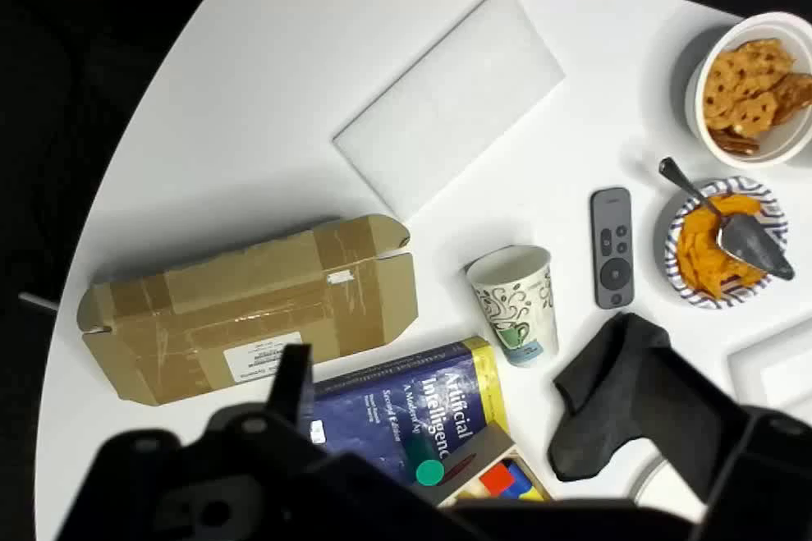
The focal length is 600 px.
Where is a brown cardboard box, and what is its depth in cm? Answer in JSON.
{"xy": [255, 283], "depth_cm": 54.6}
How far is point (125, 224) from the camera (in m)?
0.605
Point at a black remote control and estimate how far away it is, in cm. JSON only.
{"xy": [613, 247], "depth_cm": 69.0}
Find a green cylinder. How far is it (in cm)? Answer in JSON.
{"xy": [428, 472], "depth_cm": 63.9}
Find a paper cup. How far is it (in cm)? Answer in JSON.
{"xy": [517, 313], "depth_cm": 61.8}
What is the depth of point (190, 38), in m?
0.572
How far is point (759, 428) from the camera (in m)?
0.115
